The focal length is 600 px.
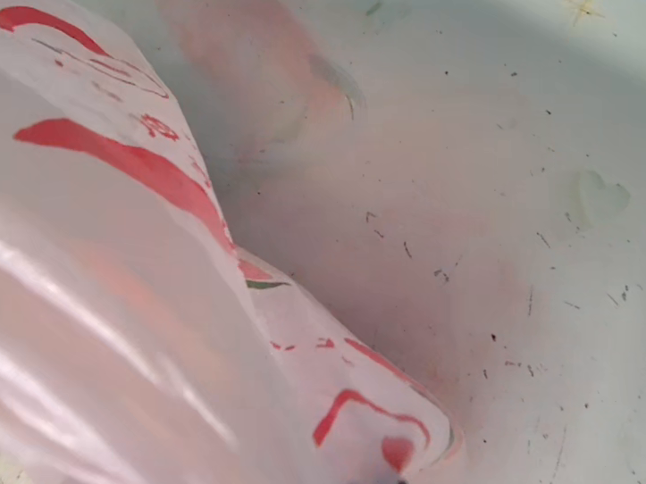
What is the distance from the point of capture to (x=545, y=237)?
1.215 feet

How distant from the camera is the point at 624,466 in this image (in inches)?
13.24

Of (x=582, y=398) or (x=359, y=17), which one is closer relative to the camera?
(x=582, y=398)

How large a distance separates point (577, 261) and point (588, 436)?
0.093 metres

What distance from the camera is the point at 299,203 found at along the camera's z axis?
1.264ft

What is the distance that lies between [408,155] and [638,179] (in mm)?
150

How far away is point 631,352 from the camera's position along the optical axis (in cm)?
35.0

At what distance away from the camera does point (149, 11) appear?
428mm

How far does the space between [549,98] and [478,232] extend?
10.4 cm

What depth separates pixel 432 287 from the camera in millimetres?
367

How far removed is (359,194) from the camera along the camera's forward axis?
0.384 meters

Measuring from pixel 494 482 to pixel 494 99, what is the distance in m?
0.220

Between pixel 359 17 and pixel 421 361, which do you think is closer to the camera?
pixel 421 361

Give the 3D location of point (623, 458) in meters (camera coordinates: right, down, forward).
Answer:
(0.167, 0.110, 0.337)

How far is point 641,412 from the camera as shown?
1.125ft

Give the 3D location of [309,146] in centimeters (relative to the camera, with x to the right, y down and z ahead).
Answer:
(-0.7, -5.9, 39.5)

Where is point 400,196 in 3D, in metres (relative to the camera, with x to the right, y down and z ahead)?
(0.051, -0.028, 0.382)

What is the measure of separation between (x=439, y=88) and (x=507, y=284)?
13.1 cm

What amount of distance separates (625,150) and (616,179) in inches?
0.85

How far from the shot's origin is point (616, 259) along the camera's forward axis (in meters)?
0.364
